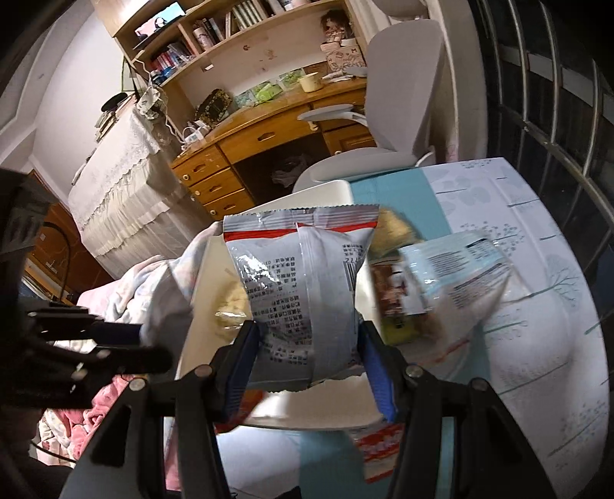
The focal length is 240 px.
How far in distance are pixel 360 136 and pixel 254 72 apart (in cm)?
84.0

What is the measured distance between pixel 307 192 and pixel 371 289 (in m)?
0.20

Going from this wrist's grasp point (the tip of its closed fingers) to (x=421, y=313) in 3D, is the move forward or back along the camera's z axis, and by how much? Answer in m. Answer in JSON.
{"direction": "forward", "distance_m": 0.100}

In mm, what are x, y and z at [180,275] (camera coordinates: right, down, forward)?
(-382, 34, 634)

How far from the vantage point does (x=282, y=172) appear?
57.15 inches

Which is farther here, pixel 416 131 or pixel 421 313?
pixel 416 131

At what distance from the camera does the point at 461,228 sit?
12.14 inches

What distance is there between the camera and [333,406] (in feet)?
0.79

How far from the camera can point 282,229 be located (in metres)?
0.13

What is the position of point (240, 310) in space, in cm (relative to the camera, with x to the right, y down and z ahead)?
(-9.4, 6.4, 31.4)

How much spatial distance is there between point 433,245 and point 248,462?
0.38 m

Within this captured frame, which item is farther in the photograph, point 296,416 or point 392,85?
point 392,85

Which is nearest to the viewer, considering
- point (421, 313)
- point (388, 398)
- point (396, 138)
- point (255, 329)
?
point (388, 398)

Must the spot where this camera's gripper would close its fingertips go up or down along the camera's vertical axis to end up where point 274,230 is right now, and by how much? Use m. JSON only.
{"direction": "up", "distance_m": 0.055}

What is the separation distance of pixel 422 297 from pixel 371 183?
28.3 centimetres

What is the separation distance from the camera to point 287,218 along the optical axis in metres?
0.13

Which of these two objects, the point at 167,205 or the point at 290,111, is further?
the point at 167,205

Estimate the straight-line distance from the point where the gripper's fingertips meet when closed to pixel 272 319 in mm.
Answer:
29

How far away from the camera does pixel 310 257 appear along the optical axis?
11.0 centimetres

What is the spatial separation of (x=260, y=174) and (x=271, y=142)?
1.337 ft

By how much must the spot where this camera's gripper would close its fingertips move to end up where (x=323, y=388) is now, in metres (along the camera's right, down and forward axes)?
(0.018, 0.115, 0.130)

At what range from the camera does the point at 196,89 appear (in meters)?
1.11

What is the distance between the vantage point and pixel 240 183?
3.899 ft

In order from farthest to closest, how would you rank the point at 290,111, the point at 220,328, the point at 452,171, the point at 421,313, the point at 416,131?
the point at 290,111 > the point at 416,131 > the point at 452,171 > the point at 220,328 > the point at 421,313

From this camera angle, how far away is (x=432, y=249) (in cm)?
26.1

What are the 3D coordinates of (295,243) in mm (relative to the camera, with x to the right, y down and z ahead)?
(-6, -11, 118)

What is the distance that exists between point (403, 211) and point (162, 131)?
1440 mm
